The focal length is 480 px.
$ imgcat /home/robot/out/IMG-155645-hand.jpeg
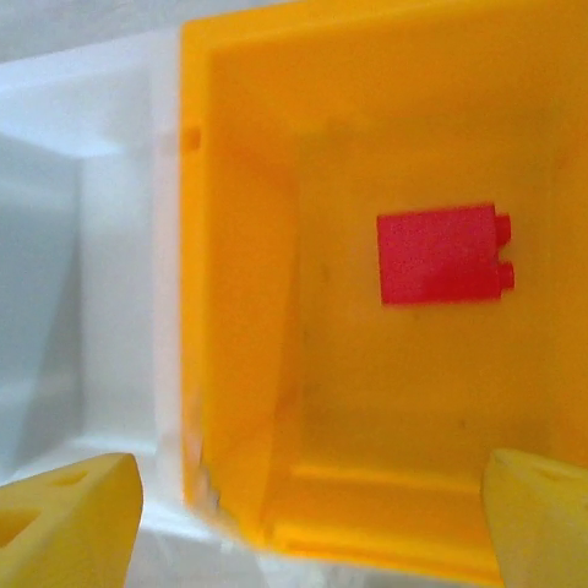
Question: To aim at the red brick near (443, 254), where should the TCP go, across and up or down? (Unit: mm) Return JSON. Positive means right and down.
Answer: {"right_mm": 44, "down_mm": -15}

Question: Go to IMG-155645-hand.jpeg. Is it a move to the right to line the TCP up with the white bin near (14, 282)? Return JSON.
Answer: {"value": false}

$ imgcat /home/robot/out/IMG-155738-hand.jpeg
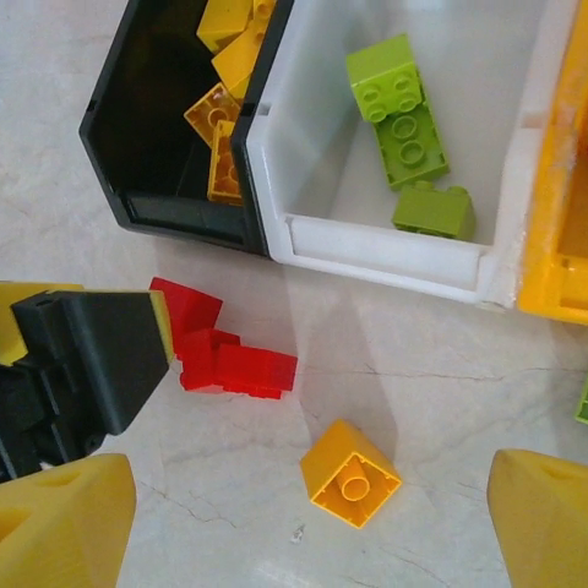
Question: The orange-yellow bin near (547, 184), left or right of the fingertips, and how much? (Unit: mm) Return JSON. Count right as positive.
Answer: {"right_mm": 80}

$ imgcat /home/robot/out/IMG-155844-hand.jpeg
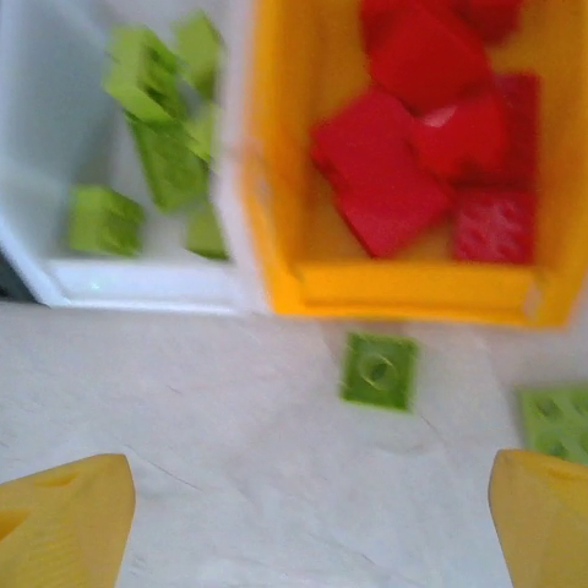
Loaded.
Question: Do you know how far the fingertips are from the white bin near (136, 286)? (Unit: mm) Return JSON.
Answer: {"value_mm": 156}

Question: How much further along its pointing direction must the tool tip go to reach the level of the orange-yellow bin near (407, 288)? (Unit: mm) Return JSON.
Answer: {"value_mm": 104}

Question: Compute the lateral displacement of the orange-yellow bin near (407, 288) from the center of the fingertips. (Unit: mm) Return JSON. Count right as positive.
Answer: {"right_mm": 40}

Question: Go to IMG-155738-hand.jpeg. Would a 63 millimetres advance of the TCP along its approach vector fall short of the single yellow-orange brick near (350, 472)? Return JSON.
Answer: {"value": true}

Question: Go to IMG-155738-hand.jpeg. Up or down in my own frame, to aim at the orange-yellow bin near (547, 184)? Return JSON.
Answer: {"value": "up"}

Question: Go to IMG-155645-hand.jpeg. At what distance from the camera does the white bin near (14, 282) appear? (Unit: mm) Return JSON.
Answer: {"value_mm": 212}

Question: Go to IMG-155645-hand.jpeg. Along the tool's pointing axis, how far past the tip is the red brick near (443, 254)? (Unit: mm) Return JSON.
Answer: {"value_mm": 80}

